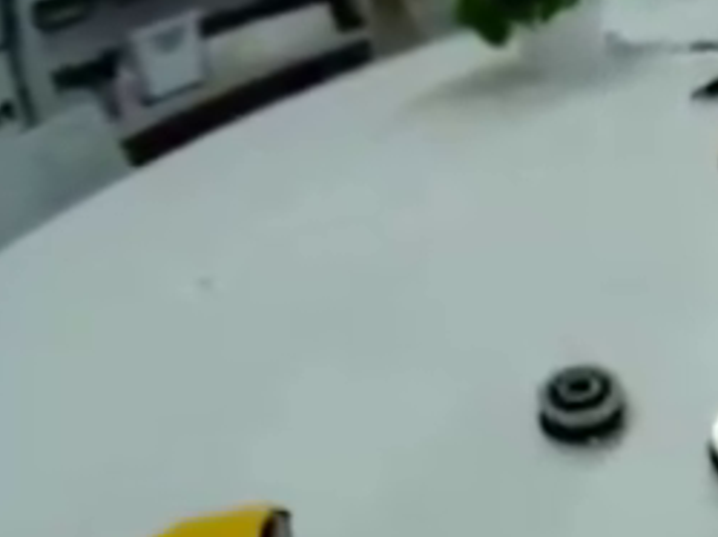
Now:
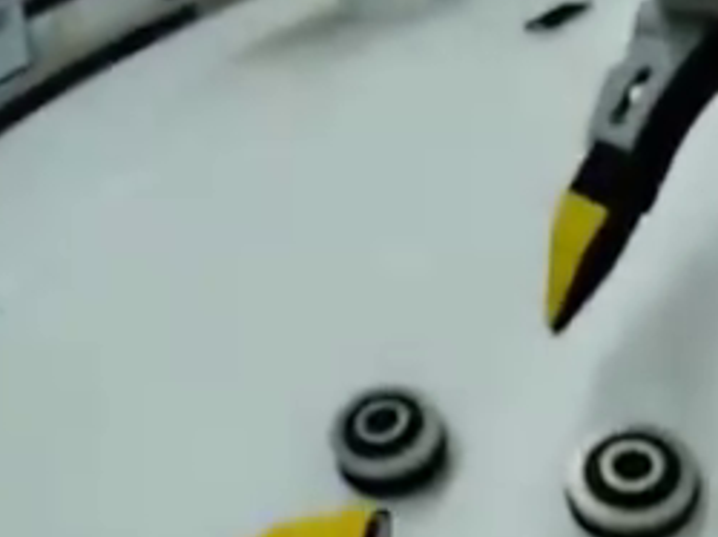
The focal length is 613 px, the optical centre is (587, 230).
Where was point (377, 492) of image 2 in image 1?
[566, 438]
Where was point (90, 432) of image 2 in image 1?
[314, 385]
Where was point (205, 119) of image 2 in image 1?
[405, 151]
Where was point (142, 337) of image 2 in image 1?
[363, 320]
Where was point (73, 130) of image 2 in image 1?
[269, 148]
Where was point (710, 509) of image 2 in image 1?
out of view
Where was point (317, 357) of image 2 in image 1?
[521, 344]
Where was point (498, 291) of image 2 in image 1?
[668, 308]
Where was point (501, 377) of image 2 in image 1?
[667, 368]
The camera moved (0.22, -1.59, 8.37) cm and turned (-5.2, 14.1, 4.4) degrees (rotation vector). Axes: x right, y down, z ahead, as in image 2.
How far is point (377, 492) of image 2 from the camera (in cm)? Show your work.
Match in image 1: (566, 438)
Lens distortion: too large to triangulate
Estimated depth ≈ 19.1 cm
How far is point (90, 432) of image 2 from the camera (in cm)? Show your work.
Match in image 1: (314, 385)
Lens distortion: too large to triangulate
Estimated depth ≈ 20.8 cm
